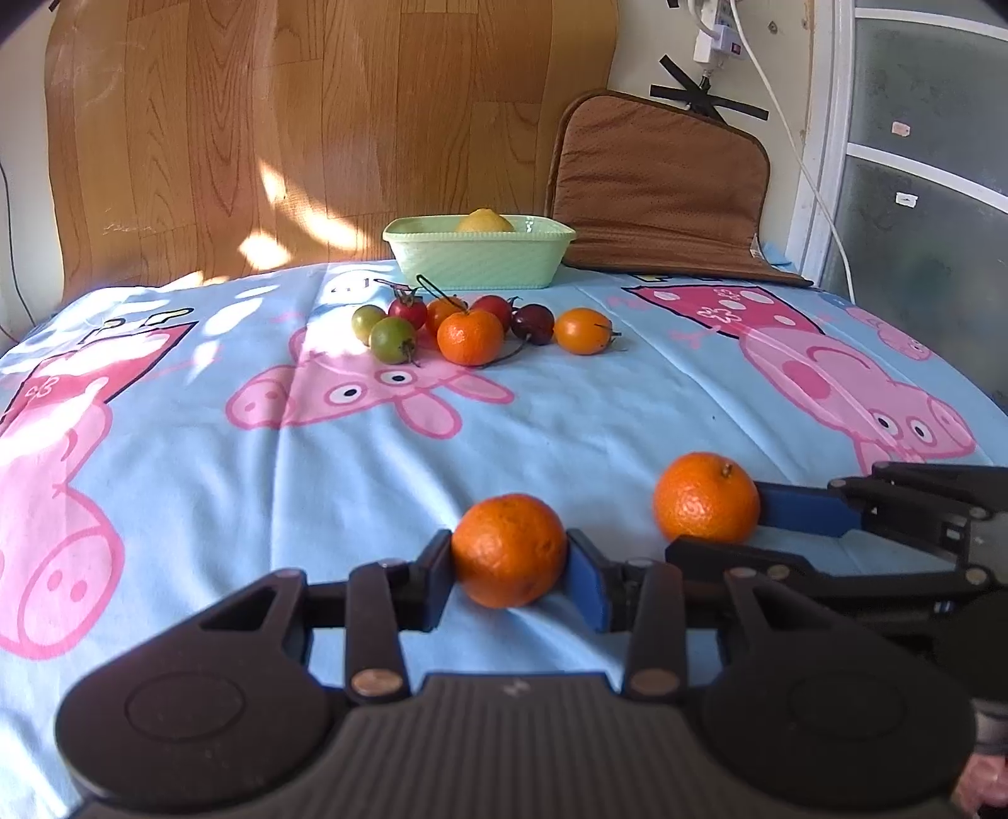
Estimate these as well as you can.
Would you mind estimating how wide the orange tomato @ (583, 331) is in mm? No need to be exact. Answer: 33 mm
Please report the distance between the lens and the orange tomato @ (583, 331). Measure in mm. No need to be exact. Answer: 280 mm
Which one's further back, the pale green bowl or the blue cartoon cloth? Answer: The pale green bowl
